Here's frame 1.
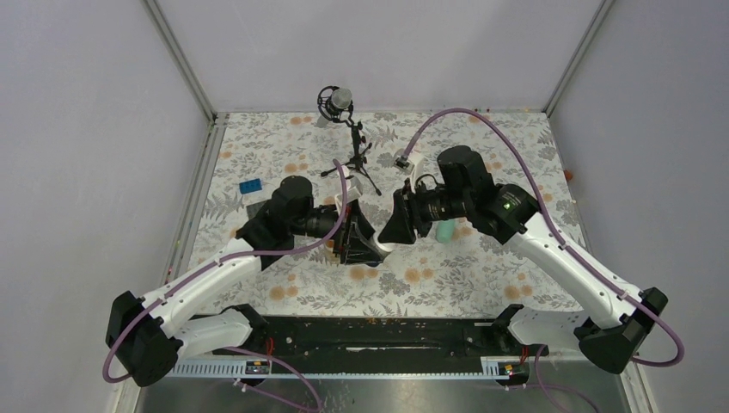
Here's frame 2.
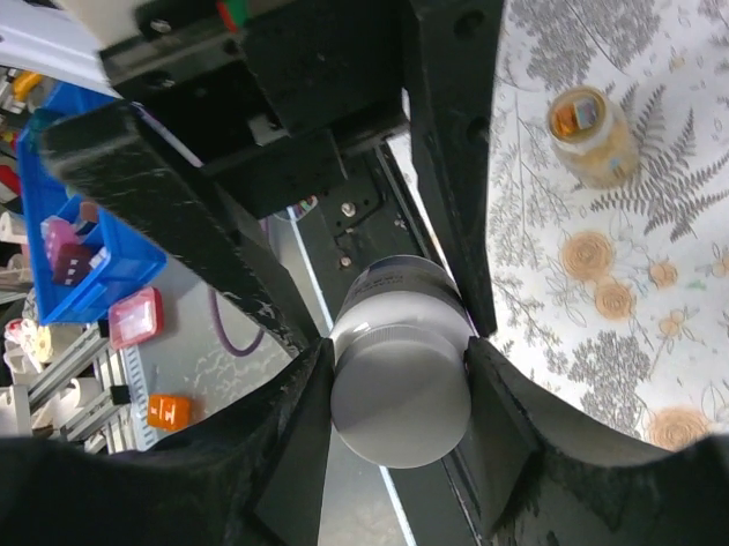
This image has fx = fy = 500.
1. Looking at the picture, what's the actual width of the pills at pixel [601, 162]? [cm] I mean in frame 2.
5.0
